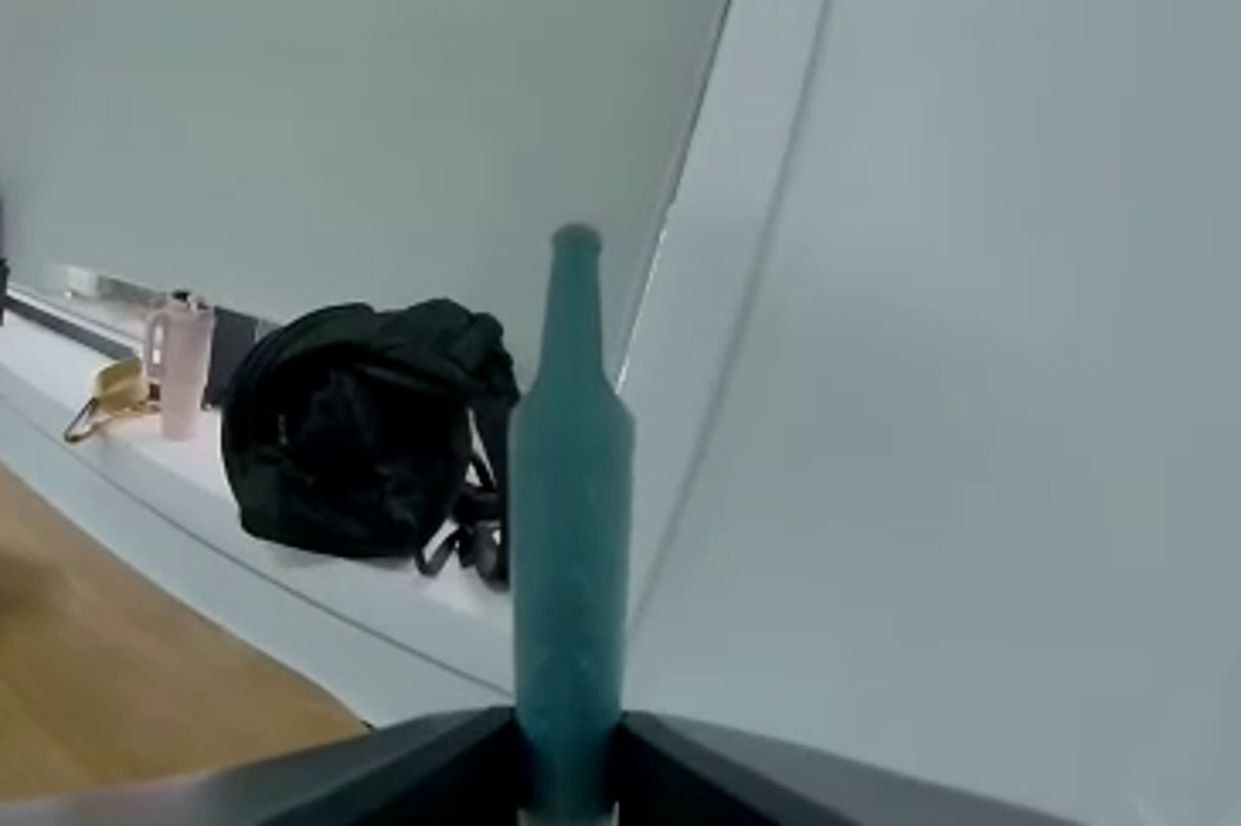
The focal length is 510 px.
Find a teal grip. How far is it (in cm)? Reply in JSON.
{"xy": [572, 443], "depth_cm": 9.2}
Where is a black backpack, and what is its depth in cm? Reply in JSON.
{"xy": [345, 423], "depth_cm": 56.2}
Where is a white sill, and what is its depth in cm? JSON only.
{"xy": [443, 616], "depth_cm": 62.9}
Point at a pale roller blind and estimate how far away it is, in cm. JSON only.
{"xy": [314, 42], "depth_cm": 72.1}
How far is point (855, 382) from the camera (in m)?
0.462
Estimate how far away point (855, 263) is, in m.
0.440
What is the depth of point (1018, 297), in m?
0.403
